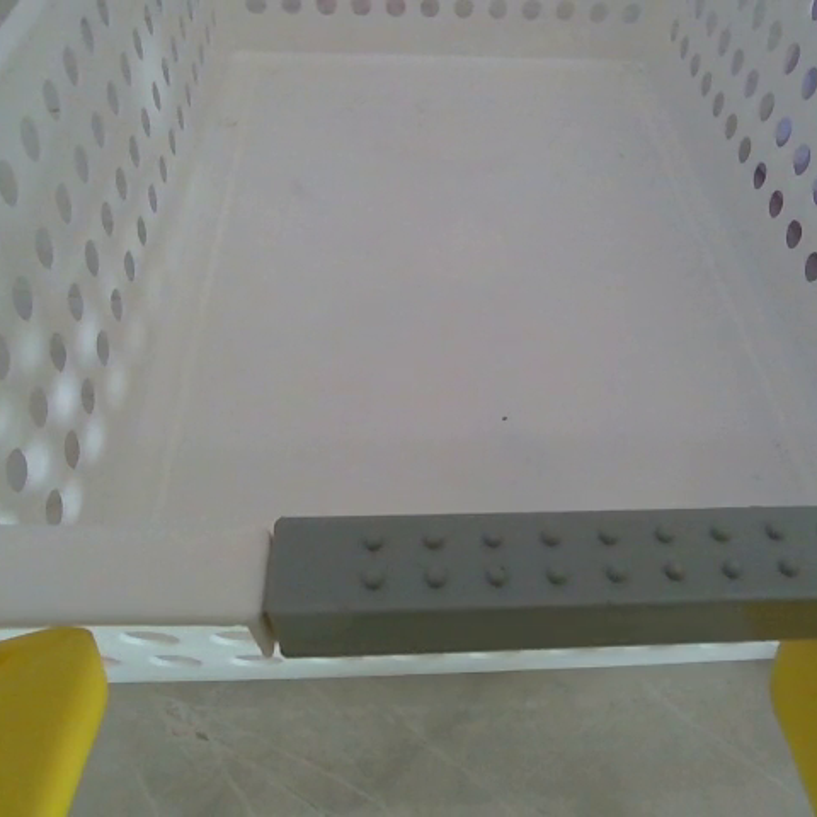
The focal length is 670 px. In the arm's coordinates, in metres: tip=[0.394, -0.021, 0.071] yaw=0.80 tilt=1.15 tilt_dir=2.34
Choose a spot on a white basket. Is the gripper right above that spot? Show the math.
White basket: at (249, 262)
Where the gripper would land: (436, 663)
Offset right in the picture ≈ -0.055 m
Offset up in the picture ≈ 0.138 m
Picture right, in the arm's axes = (cos(yaw), sin(yaw)) = (cos(0.80), sin(0.80)) = (0.697, 0.717)
Picture up, in the arm's axes = (-sin(yaw), cos(yaw)) = (-0.717, 0.697)
Move = offset right * picture right + offset up * picture up = -0.055 * (0.697, 0.717) + 0.138 * (-0.717, 0.697) = (-0.137, 0.057) m
New position = tip + move = (0.394, -0.021) + (-0.137, 0.057) = (0.257, 0.036) m
Distance to move = sqrt((-0.137)^2 + 0.057^2) = 0.148 m
Lined up (within 0.02 m)? 0.148 >= 0.02, so no
